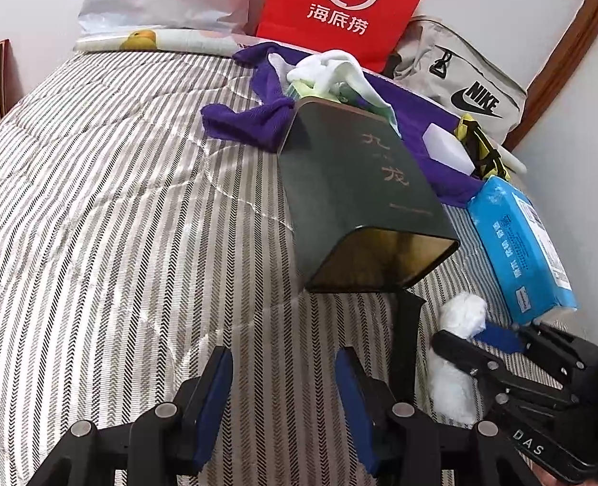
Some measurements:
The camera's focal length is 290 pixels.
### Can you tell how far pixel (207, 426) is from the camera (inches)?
about 2.8 inches

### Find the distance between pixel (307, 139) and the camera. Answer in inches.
about 6.7 inches

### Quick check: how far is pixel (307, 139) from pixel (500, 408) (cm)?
about 18.1 centimetres

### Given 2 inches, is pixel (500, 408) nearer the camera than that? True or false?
false

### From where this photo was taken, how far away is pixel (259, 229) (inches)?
about 7.2 inches

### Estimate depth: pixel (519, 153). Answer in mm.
about 648 millimetres

